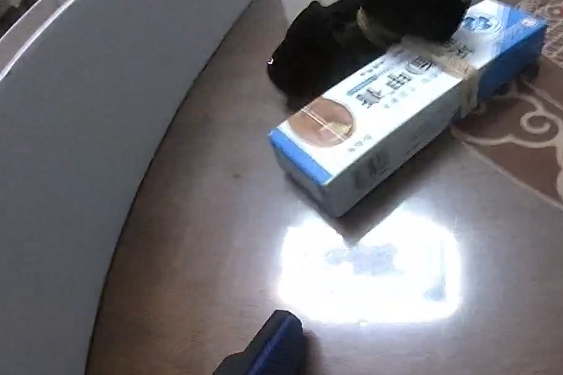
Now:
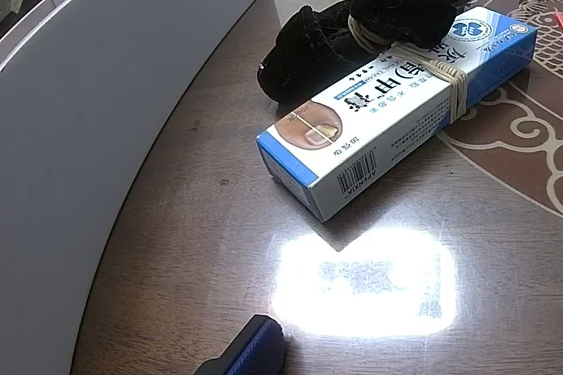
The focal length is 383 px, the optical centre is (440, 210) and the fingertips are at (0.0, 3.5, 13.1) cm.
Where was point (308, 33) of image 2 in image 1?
[318, 28]
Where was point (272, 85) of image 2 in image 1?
[282, 80]
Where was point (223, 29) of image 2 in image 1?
[229, 21]
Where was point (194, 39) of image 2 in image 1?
[203, 31]
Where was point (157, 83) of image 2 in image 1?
[168, 76]
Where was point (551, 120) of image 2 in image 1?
[560, 115]
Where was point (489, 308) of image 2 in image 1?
[501, 303]
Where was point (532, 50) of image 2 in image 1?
[541, 44]
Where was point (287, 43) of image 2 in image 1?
[296, 39]
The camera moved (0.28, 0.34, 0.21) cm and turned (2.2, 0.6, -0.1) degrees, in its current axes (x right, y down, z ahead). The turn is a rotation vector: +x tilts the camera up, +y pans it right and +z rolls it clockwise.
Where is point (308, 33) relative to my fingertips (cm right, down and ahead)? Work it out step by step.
Match in image 1: (318, 28)
Lens distortion: noticeable, but triangulation still works here
With the camera's turn undone = (318, 28) rotated by (-2.2, -0.6, 0.1) degrees = (316, 45)
Disparity in y = 45 - 33 = 12 px
Pixels from centre = 45 - 210 = -165 px
Depth = (focal length × move down - pixels from centre × move ahead) / disparity = (383 × 0.34 - (-165) × 0.21) / 12 = (130.22 - (-34.65)) / 12 = 164.87 / 12 = 13.7 cm
Right of the camera ≈ -5.4 cm
Down from the camera ≈ -7.2 cm
From the fingertips = (right, down, depth) - fingertips = (-5.4, -7.2, 13.7) - (0.0, 3.5, 13.1) = (-5.4, -10.7, 0.6) cm
If I closed now, would that point be between the fingertips? no
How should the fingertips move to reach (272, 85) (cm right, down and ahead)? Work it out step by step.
Match in image 1: (282, 80)
Lens distortion: noticeable, but triangulation still works here
With the camera's turn undone = (282, 80) rotated by (-2.2, -0.6, 0.1) degrees = (279, 95)
Disparity in y = 95 - 85 = 10 px
Pixels from centre = 95 - 210 = -115 px
Depth = (focal length × move down - pixels from centre × move ahead) / disparity = (383 × 0.34 - (-115) × 0.21) / 10 = (130.22 - (-24.15)) / 10 = 154.37 / 10 = 15.4 cm
Right of the camera ≈ -7.6 cm
Down from the camera ≈ -5.6 cm
From the fingertips = (right, down, depth) - fingertips = (-7.6, -5.6, 15.4) - (0.0, 3.5, 13.1) = (-7.6, -9.1, 2.3) cm
If I closed now, would that point be between the fingertips? no
